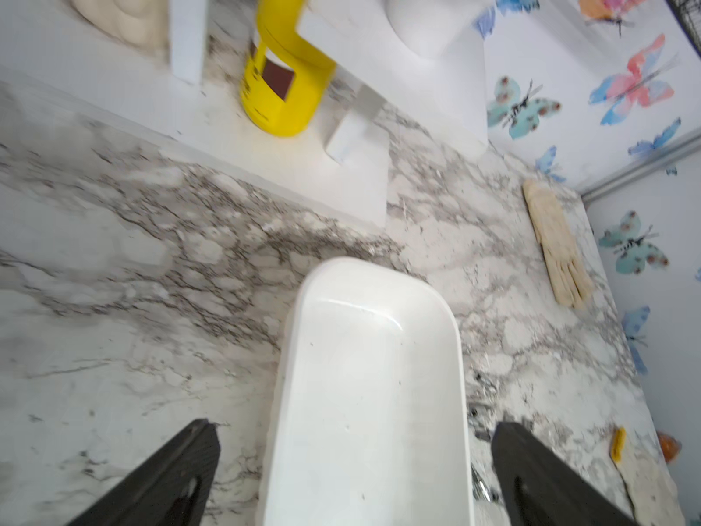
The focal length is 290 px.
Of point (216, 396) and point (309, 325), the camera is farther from point (309, 325).
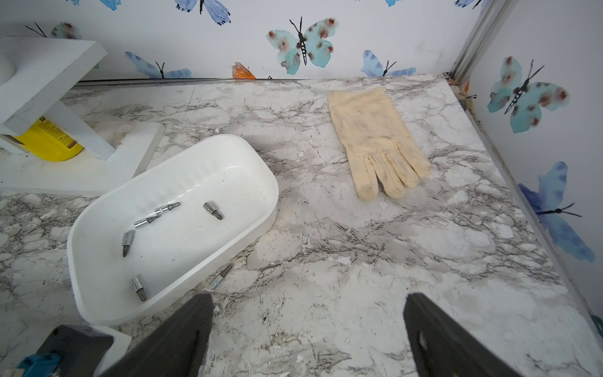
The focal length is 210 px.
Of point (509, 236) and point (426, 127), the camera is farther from point (426, 127).
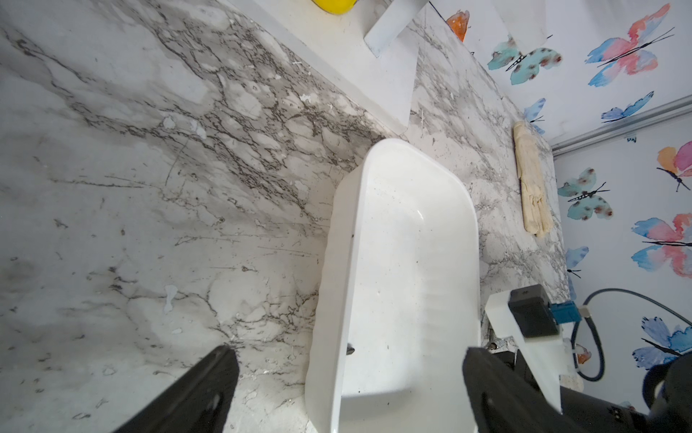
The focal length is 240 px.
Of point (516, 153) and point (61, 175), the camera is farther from point (516, 153).
